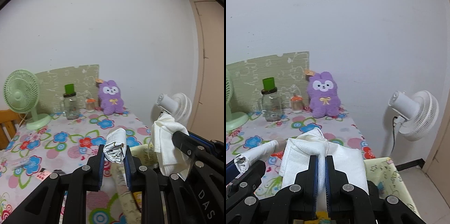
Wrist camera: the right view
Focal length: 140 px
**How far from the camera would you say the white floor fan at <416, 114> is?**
60.3 centimetres.

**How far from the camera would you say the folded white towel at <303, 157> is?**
12.5 centimetres.

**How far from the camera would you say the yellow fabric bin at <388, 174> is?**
23.1 centimetres.

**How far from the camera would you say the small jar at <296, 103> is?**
64.9 centimetres.

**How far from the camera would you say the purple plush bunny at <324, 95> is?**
60.3 centimetres.

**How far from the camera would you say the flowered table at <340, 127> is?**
54.1 centimetres.

